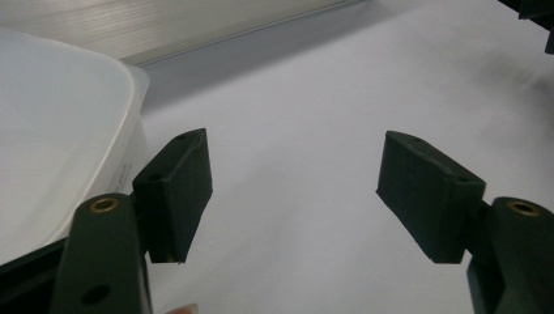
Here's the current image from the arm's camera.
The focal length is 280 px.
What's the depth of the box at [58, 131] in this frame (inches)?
About 5in from the camera.
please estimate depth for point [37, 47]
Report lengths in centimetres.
Close to 14cm.
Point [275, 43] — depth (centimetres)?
Looks like 28cm.
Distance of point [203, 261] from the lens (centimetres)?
Roughly 16cm from the viewpoint.
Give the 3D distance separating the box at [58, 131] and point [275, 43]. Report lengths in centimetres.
About 20cm.
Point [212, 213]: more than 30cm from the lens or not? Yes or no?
No.
